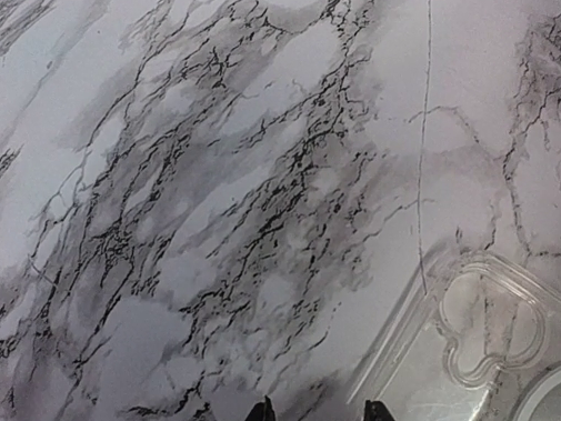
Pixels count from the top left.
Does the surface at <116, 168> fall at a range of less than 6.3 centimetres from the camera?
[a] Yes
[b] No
b
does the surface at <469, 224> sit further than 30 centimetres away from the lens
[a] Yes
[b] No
b
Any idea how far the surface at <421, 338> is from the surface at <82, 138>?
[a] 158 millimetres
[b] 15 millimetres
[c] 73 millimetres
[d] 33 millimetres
a
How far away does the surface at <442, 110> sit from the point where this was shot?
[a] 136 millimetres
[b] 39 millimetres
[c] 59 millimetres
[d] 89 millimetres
a
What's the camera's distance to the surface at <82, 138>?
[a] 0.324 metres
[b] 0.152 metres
b
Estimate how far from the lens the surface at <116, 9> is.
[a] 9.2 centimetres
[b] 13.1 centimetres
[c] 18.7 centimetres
c
